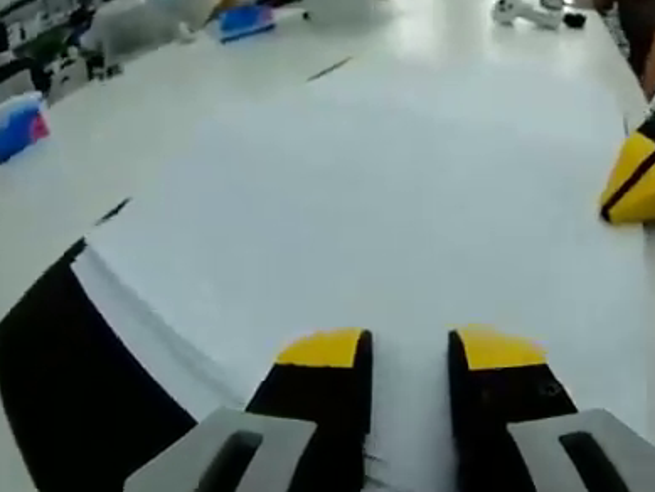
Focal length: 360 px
The depth of the table near (406, 76) is 315 mm.
When pixel (320, 64) and the white worktop near (354, 108) are compared by camera distance, the farther is pixel (320, 64).
Pixel (543, 105) appears at a camera distance of 230 mm.
A straight line from pixel (534, 9) to the table near (406, 76) would be 395 mm long.
By my estimate, pixel (534, 9) is 446 mm from the camera.
For pixel (401, 487) versus pixel (218, 235), the deeper object is pixel (218, 235).
Pixel (581, 152) has a depth from the camera of 178 mm.
The distance from the camera to pixel (494, 96) comes out to 252 mm.
